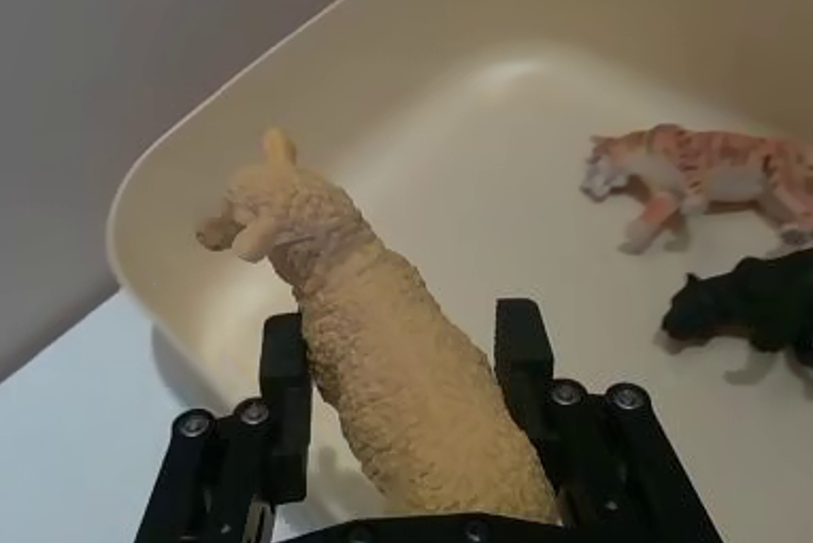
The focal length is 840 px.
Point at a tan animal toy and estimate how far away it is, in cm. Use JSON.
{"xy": [430, 433], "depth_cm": 14.9}
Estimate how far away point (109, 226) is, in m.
0.275
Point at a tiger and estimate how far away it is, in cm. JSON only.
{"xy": [690, 171], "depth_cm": 32.5}
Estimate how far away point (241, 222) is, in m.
0.171
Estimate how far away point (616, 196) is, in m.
0.355
